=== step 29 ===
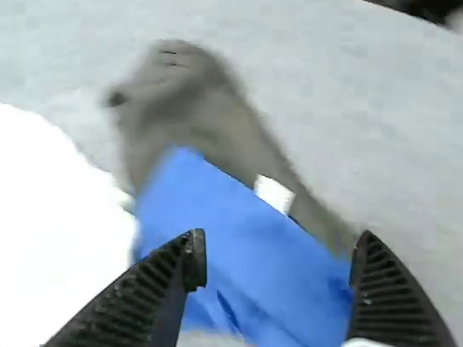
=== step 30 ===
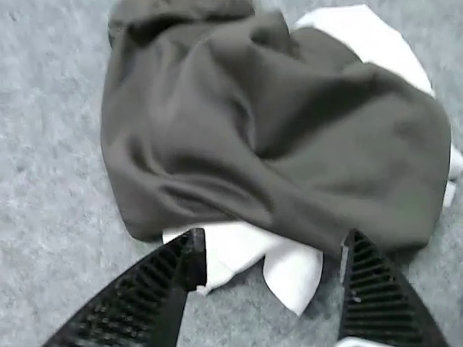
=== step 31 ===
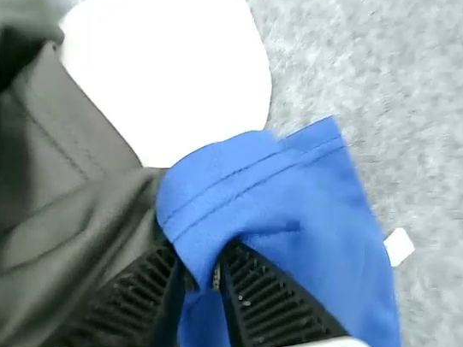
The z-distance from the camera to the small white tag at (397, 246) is 9 inches.
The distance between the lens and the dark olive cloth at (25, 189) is 7 inches.
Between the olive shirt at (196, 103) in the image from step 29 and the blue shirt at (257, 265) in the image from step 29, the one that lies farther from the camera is the olive shirt.
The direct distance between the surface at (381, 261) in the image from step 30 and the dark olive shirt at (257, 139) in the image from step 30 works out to 6 inches.
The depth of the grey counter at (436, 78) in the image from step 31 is 9 inches.
